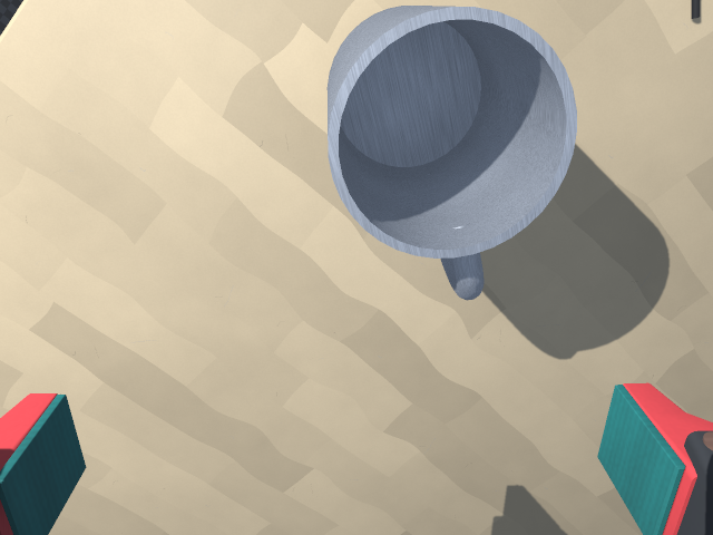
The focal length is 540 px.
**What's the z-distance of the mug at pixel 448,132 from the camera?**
Approximately 9.7 in.

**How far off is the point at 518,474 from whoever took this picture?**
The depth is 13.8 in.

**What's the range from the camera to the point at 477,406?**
The depth is 12.8 in.

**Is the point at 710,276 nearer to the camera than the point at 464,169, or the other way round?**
Pretty sure it's the point at 464,169.

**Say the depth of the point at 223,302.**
Approximately 11.2 in.

